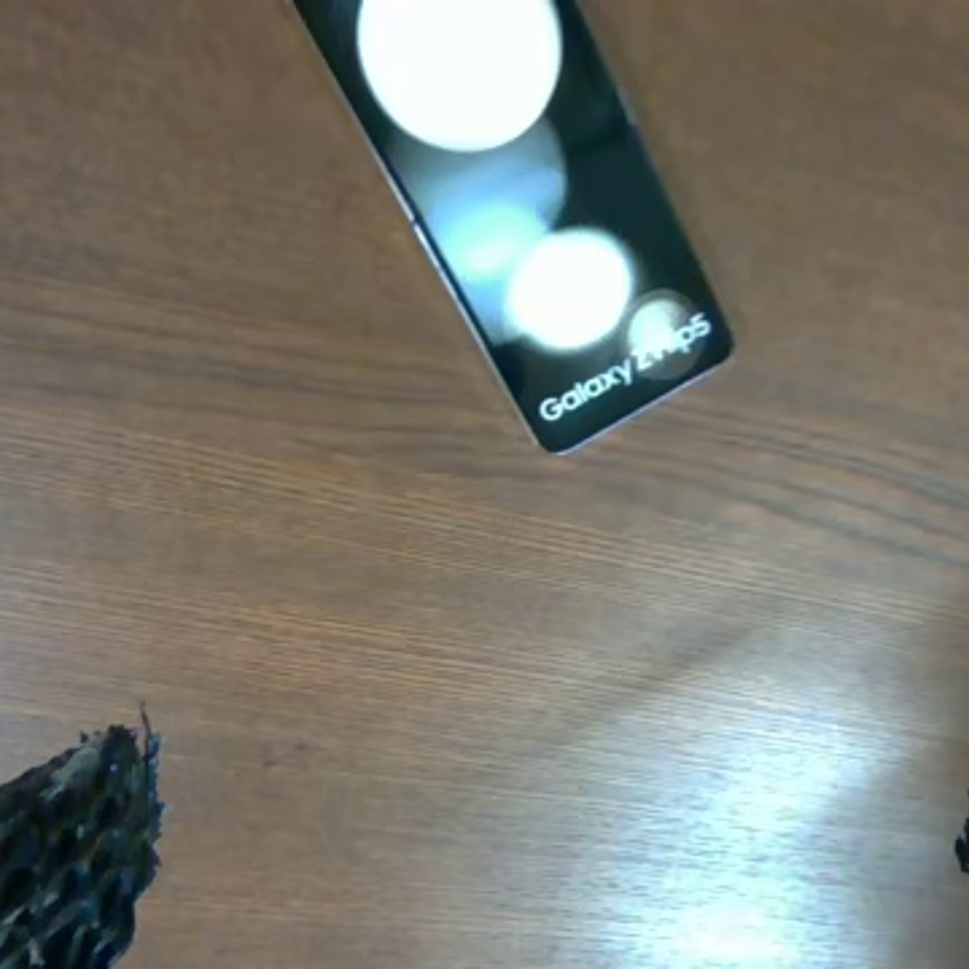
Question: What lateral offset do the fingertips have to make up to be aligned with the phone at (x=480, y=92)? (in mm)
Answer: left by 28 millimeters

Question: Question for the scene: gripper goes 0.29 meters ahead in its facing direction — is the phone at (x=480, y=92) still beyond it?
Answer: no

